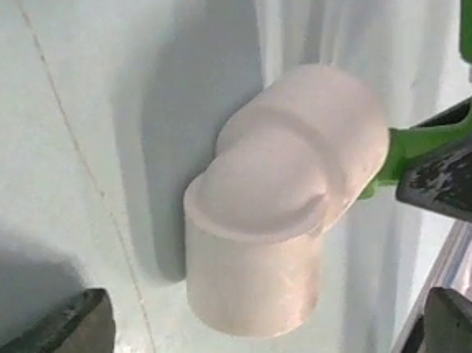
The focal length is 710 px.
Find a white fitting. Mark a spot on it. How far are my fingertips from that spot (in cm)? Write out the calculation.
Where the fingertips would meet: pixel (268, 300), depth ≈ 14.9 cm
White fitting: pixel (302, 141), depth ≈ 16.4 cm
Forward = object depth − fingertip depth = 16.4 − 14.9 = 1.5 cm
Right of the fingertips ≈ 0.8 cm
Down from the fingertips ≈ -3.5 cm
Total distance = √(forward² + right² + down²) = √(1.5² + 0.8² + (-3.5)²) = 3.9 cm
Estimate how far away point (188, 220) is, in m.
0.159
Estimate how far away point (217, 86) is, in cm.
17.1
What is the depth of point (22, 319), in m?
0.129
